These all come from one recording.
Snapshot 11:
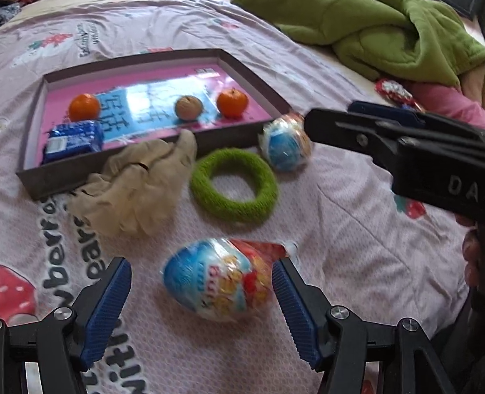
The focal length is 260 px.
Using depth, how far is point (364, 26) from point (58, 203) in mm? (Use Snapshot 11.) 783mm
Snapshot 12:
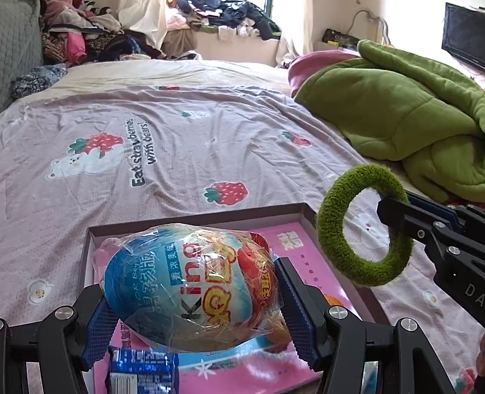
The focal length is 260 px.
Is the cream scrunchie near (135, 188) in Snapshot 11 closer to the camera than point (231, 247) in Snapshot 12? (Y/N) N
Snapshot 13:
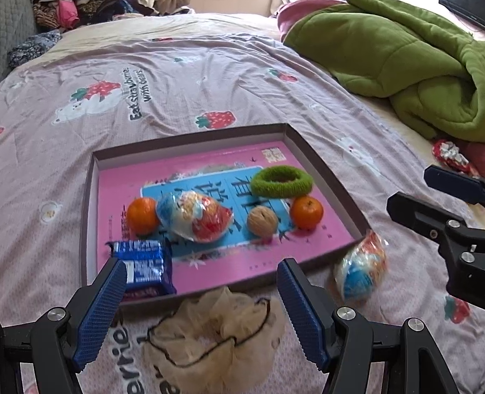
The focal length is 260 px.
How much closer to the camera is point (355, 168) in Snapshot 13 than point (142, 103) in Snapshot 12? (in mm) 273mm
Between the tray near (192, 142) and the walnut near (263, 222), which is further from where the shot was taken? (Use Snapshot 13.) The tray
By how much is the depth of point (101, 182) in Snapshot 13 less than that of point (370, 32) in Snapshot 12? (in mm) 2207mm
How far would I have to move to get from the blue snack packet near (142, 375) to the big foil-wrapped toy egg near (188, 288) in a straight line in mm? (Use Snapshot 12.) 154mm
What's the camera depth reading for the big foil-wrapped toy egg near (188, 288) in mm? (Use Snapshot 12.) 77mm
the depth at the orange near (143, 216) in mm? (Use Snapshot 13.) 248mm
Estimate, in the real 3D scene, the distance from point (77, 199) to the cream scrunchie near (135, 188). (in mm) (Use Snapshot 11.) 43mm
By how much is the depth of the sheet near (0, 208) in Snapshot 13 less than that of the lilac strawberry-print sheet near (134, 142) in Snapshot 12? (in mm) 242mm
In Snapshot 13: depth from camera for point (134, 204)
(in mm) 253mm
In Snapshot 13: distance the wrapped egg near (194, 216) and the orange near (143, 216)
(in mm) 58mm
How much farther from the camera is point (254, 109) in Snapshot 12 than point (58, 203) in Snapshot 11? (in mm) 527mm
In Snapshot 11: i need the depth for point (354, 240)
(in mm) 230mm
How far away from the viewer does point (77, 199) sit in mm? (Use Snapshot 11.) 147mm
